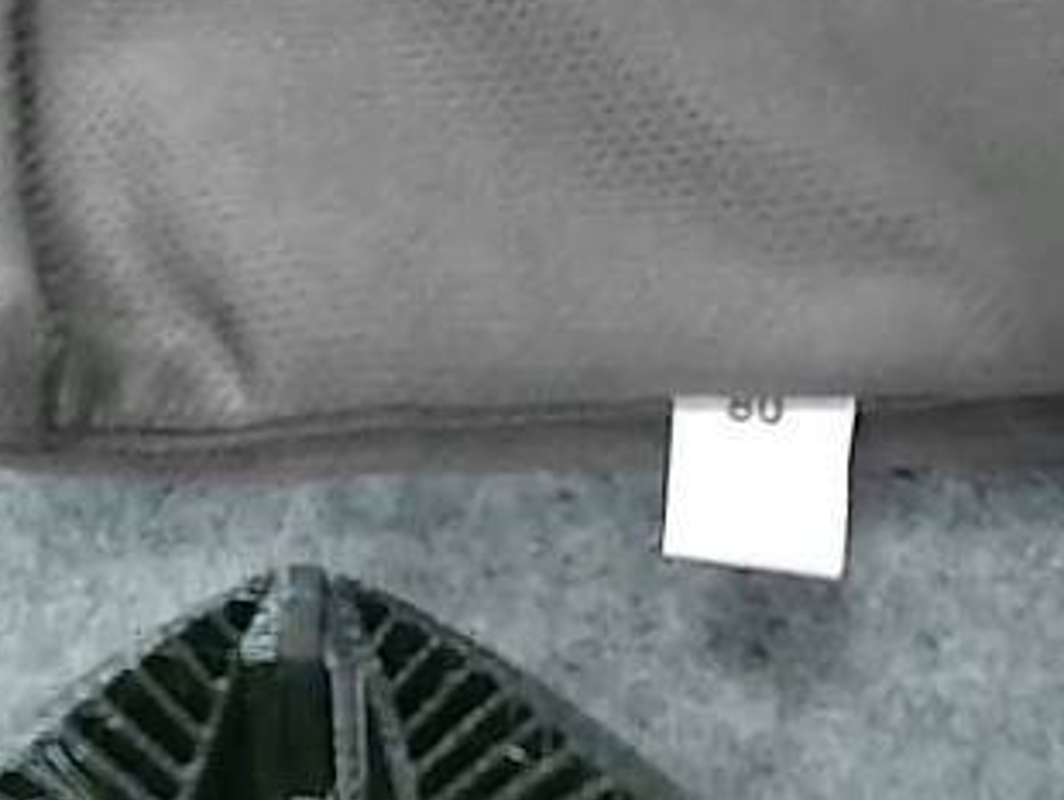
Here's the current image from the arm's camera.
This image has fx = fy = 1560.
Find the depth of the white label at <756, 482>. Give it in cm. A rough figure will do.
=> It's 12 cm away.
